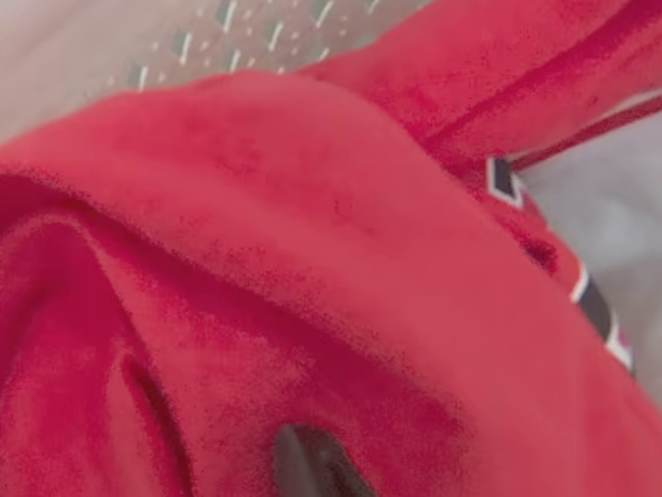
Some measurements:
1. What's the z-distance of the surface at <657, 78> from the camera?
0.162 m
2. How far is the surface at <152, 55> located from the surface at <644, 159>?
0.103 m
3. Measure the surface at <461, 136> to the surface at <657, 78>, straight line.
0.036 m
